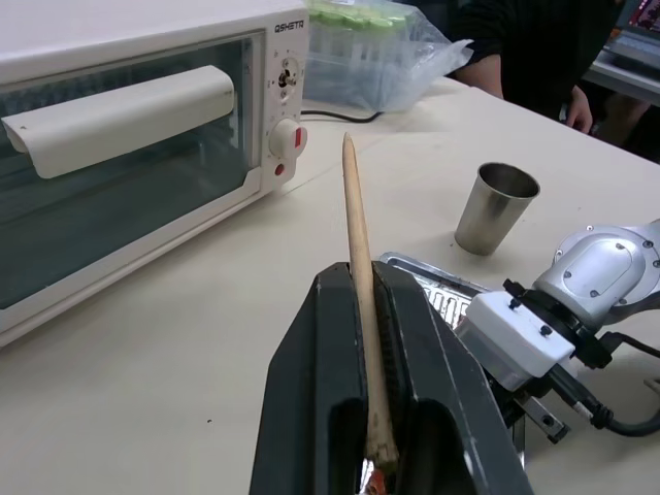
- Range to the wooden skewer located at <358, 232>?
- 0.103 m
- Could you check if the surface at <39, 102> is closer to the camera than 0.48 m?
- Yes
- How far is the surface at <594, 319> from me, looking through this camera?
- 0.246 m
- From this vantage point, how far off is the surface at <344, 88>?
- 0.618 m
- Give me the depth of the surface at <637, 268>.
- 0.250 m
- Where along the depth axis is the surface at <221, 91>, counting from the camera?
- 0.256 m
